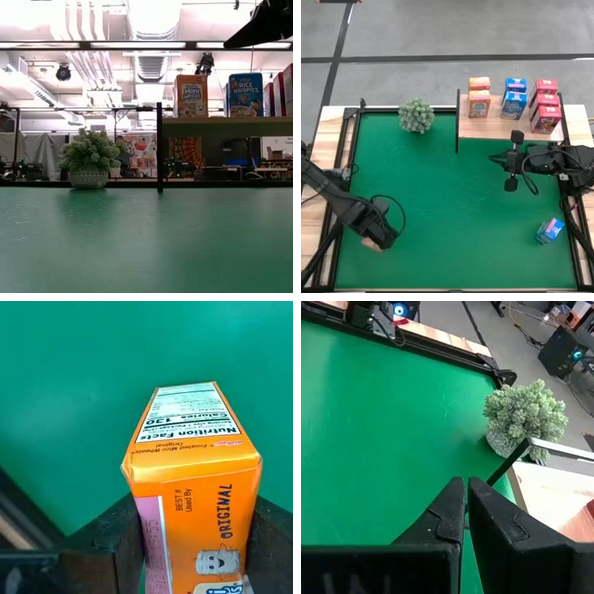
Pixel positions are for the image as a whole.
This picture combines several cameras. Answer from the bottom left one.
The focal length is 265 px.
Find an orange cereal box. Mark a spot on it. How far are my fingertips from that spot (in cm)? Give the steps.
Where the fingertips would meet: pixel (190, 496), depth ≈ 11.0 cm
Orange cereal box: pixel (194, 471), depth ≈ 7.2 cm
Forward = object depth − fingertip depth = 7.2 − 11.0 = -3.8 cm
Right of the fingertips ≈ -0.2 cm
Down from the fingertips ≈ -1.3 cm
Total distance = √(forward² + right² + down²) = √((-3.8)² + (-0.2)² + (-1.3)²) = 4.0 cm
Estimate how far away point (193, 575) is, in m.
0.089
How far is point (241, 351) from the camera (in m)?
0.180
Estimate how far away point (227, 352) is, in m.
0.181
